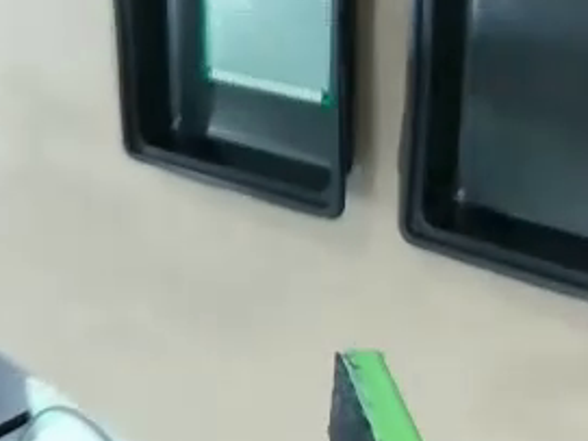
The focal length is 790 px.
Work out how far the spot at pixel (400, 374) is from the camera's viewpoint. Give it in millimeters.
The camera is 386 mm from the spot at pixel (400, 374).

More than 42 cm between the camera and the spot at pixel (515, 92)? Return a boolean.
False

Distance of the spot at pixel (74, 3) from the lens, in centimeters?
44.6 cm.

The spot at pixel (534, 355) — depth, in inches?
About 13.2 in from the camera.

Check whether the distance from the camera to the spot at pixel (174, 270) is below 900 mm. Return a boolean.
True

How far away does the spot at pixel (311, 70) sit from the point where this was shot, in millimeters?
359 mm.

